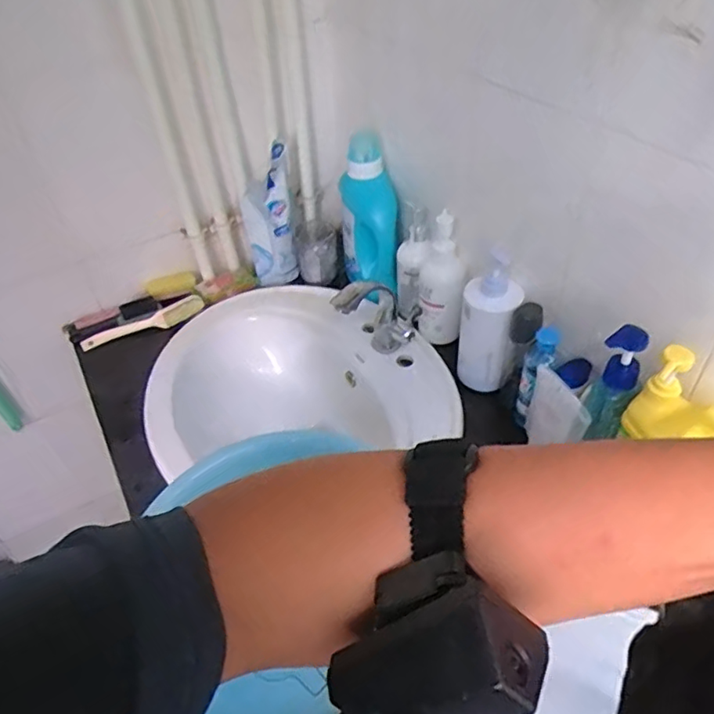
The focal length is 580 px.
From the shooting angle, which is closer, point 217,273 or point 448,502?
point 448,502

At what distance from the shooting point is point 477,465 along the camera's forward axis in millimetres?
214

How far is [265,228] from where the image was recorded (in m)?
1.03

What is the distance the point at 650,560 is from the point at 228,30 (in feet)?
3.03

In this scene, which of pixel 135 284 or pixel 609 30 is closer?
pixel 609 30

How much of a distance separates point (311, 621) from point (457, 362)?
2.256 feet

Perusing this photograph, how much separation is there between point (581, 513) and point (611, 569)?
0.02 meters

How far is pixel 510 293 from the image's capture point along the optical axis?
79.1cm

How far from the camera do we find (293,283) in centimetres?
112.6

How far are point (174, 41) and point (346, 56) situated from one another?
0.28m

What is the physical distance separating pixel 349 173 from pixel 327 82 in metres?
0.17

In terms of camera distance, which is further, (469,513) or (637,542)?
(469,513)

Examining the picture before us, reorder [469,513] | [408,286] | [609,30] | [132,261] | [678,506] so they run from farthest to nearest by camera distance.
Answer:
[132,261] → [408,286] → [609,30] → [469,513] → [678,506]

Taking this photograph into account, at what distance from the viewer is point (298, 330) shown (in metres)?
1.01

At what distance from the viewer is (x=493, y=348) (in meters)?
0.82

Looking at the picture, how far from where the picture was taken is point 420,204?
90.8 cm

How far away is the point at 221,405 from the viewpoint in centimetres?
94.6

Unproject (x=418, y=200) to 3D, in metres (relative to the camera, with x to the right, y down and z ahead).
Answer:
(0.097, -0.246, 0.915)

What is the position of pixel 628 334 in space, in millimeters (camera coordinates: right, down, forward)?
(285, -23, 610)

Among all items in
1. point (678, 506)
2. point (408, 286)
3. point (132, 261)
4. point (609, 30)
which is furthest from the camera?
point (132, 261)

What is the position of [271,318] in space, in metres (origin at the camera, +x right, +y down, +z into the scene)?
(-0.151, -0.068, 1.028)

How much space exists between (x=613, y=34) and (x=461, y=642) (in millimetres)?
589

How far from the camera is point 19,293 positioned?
3.628 ft
